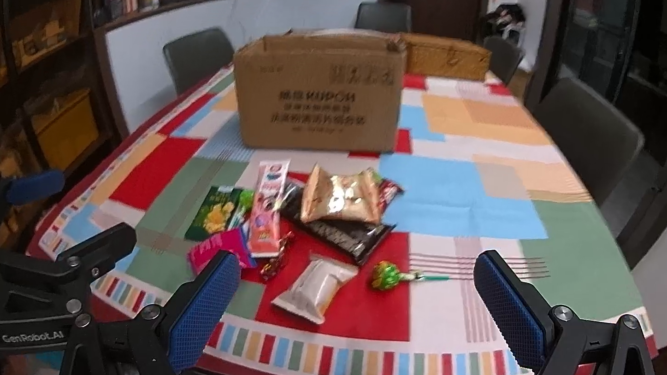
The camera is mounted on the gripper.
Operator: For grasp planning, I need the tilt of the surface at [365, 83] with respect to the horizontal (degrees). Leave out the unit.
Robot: 90
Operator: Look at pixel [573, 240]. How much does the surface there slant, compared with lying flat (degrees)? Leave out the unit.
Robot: 0
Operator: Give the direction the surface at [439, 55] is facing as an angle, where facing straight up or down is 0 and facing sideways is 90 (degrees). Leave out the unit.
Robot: 87
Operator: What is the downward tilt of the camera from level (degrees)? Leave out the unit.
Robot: 41
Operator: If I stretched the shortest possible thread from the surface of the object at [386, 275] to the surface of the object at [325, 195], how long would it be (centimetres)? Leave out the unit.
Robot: 5.2
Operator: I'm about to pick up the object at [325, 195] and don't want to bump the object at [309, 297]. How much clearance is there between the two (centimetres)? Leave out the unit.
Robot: 4.5
